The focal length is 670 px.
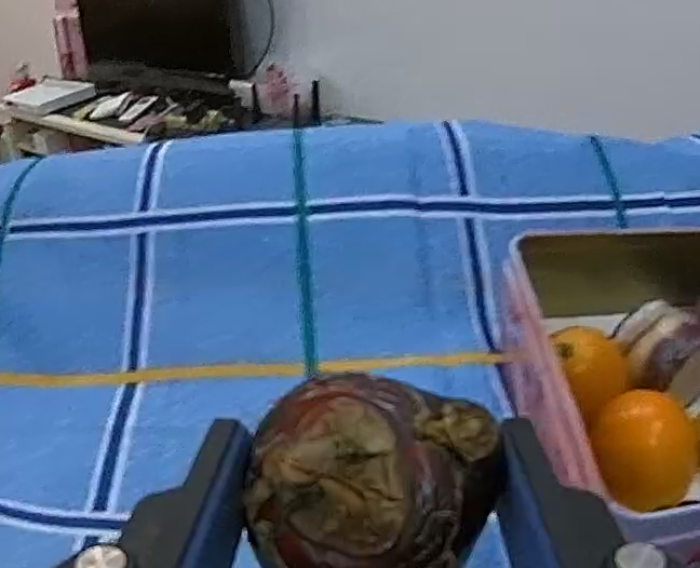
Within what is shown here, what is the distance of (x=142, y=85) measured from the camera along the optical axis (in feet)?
6.269

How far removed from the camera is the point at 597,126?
128.0 cm

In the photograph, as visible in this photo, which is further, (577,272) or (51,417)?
(577,272)

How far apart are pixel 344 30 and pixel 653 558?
1.630m

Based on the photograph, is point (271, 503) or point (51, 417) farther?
point (51, 417)

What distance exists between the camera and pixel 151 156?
337 millimetres

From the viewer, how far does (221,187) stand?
0.322m

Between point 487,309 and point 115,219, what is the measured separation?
18.6cm

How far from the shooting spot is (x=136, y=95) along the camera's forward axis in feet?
6.201

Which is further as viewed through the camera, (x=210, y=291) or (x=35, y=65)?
(x=35, y=65)

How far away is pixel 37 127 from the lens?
2091mm

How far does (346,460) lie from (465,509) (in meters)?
0.021

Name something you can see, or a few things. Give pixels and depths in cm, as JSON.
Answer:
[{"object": "dark brown wrinkled fruit", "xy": [373, 494], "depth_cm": 9.9}, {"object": "blue checked cloth", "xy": [65, 309], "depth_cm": 29.5}]

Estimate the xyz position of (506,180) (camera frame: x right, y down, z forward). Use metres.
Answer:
(0.077, -0.051, 0.318)

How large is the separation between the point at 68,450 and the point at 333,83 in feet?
5.041

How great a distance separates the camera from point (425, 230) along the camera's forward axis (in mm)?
310

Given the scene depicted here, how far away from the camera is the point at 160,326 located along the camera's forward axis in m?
0.292

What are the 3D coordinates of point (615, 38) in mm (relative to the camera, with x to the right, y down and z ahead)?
(523, -486, 1171)
